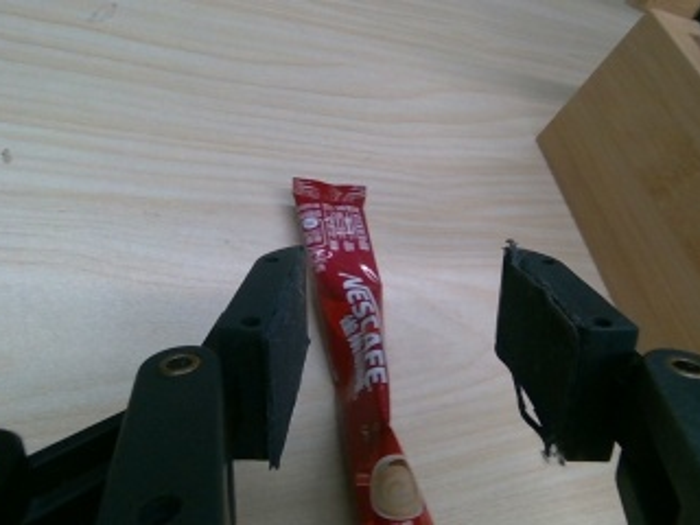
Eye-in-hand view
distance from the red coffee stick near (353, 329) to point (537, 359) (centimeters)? Just about 6.2 centimeters.
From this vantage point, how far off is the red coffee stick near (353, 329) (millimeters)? The depth is 137 millimeters.
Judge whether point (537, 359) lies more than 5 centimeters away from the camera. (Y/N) Y
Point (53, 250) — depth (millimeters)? 136 millimeters.
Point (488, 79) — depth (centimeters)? Roughly 25.9 centimeters from the viewpoint.
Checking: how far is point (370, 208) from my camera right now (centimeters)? Somewhere near 18.1 centimeters.
